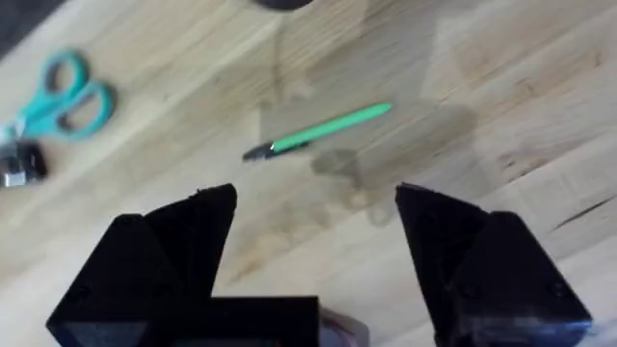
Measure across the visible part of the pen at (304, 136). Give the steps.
Actual span ≈ 14.9 cm
Endpoints: (243, 159), (393, 105)
Span in the image = √((393 - 243)² + (159 - 105)²) = 159 px
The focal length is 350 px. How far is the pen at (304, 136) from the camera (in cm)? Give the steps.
Distance from the camera = focal length × actual span / span in the image = 350 × 14.9 / 159 = 32.8 cm
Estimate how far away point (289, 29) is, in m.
0.314
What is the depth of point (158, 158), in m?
0.357
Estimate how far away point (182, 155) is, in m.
0.353
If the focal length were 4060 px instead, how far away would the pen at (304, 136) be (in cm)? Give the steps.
Distance from the camera = focal length × actual span / span in the image = 4060 × 14.9 / 159 = 380.5 cm
